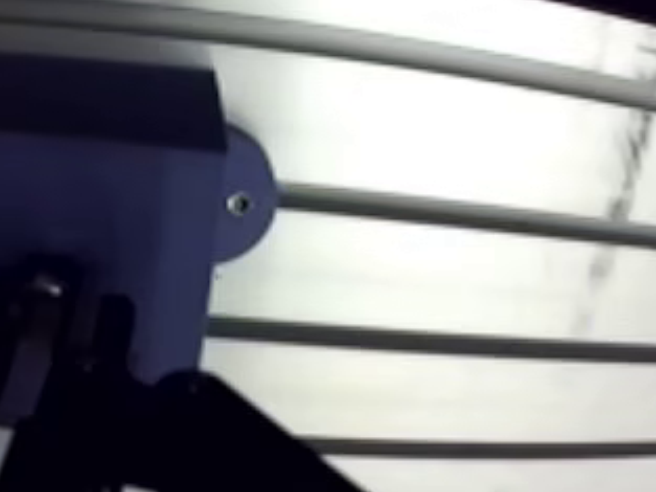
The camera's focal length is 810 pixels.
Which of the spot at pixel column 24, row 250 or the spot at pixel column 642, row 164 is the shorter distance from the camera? the spot at pixel column 24, row 250
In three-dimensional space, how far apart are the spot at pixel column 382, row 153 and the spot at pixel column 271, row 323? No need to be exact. 0.07 metres
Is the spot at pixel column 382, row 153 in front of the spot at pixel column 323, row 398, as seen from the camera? yes
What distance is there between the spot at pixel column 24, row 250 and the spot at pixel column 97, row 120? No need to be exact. 0.03 metres
